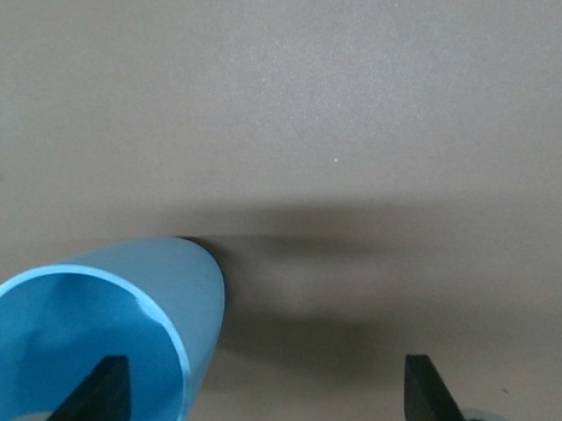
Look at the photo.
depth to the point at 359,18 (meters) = 0.23
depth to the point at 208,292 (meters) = 0.22
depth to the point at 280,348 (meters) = 0.26
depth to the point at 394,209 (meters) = 0.24
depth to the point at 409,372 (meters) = 0.14
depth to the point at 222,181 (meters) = 0.25
